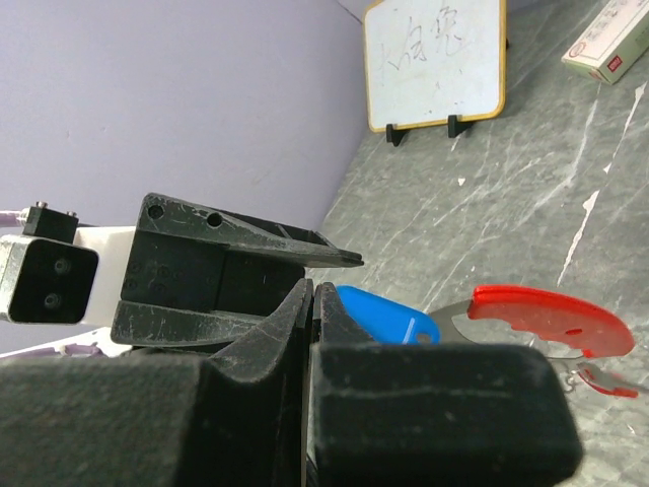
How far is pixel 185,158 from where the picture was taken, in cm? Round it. 70 cm
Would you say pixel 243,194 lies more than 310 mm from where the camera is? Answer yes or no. yes
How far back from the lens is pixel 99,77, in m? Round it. 0.62 m
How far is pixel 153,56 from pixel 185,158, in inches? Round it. 7 in
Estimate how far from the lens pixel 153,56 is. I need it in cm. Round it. 65 cm
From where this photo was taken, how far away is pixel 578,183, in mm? 398 mm
